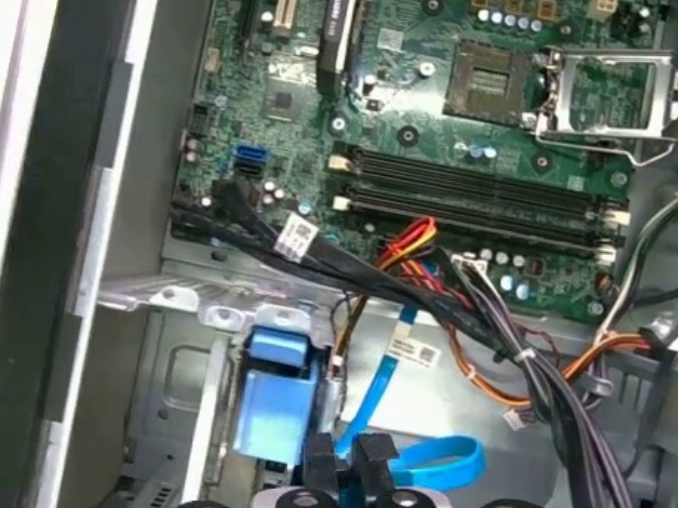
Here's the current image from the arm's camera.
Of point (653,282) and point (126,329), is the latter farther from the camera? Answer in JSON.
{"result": false}
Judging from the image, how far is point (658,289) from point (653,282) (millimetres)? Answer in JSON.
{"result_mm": 5}
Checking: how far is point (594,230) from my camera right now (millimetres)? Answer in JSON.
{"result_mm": 317}
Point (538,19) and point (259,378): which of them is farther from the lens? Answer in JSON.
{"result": "point (538,19)"}
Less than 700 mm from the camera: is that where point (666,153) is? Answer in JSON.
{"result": true}
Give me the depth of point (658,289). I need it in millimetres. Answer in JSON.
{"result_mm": 340}
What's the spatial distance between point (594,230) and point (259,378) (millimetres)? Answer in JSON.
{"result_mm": 215}
